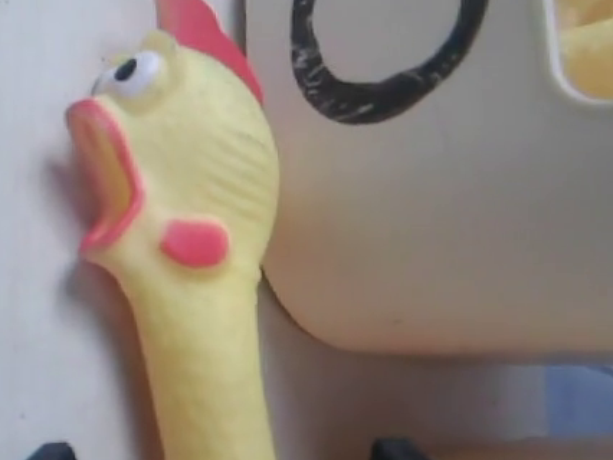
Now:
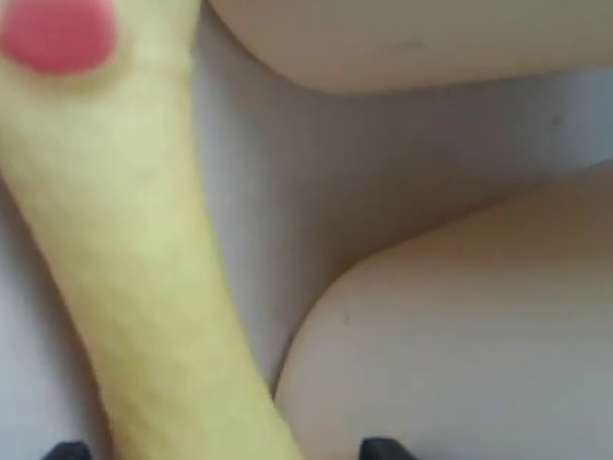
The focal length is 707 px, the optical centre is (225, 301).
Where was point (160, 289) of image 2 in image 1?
[230, 406]
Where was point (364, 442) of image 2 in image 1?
on the gripper
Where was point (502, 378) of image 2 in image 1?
out of view
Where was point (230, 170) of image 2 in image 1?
[262, 366]
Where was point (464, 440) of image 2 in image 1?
out of view
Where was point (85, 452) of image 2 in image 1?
on the gripper
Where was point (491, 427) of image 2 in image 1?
out of view
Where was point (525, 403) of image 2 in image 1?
out of view
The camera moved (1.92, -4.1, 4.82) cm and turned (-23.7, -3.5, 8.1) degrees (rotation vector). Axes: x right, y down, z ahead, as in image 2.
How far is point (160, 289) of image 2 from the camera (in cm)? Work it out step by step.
In image 1: (230, 406)
Lens distortion: small
Without the rotation = (230, 406) rotated by (23.7, 3.5, -8.1) degrees = (268, 104)
Parallax in y = 104 − 289 = -185 px
Pixels from centre = 104 − 301 = -197 px
Depth = (focal length × move down − pixels from centre × move ahead) / parallax = (707 × (-4.1) − (-197) × 4.82) / (-185) = (-2898.7 − (-949.54)) / (-185) = -1949.16 / (-185) = 10.5 cm
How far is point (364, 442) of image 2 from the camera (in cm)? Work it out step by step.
In image 1: it moves with the camera, so can't triangulate
Depth ≈ 11.4 cm
